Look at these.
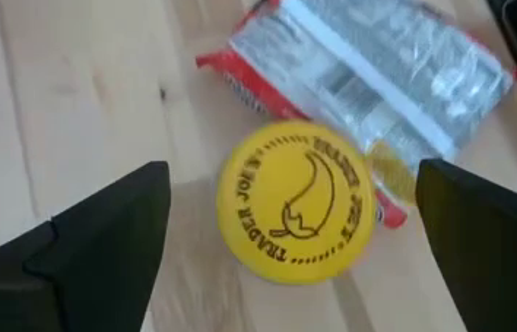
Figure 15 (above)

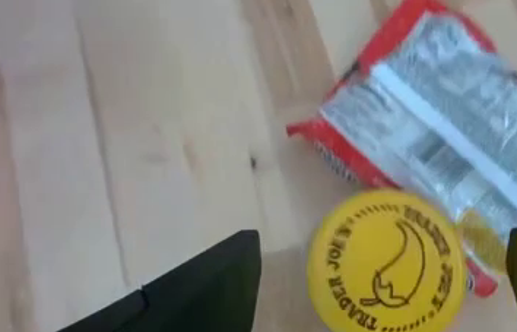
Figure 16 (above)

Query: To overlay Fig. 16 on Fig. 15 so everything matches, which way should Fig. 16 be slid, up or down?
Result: Up.
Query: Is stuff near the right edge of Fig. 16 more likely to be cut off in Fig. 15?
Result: No.
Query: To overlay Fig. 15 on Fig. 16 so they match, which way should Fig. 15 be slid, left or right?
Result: Right.
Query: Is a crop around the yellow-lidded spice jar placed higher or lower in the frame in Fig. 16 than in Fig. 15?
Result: Lower.
